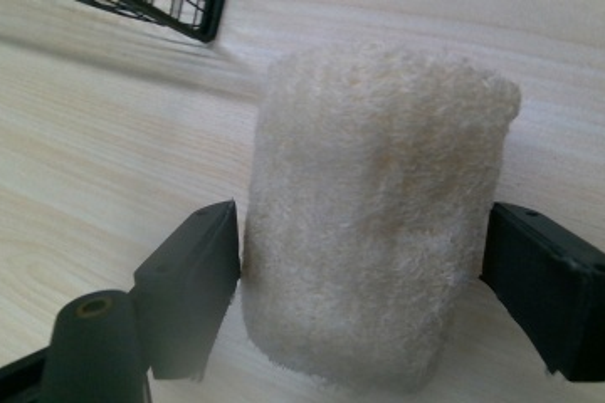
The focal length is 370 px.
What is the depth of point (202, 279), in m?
0.07
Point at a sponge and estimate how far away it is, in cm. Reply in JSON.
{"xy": [385, 120], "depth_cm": 6.9}
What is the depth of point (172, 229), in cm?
16.0
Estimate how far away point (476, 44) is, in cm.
12.4
